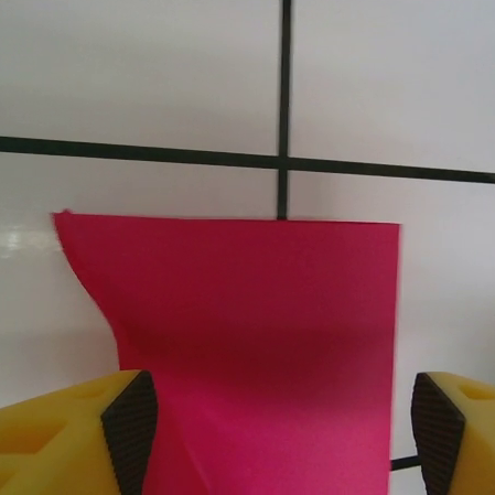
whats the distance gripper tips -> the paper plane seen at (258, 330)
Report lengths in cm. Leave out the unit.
3.5
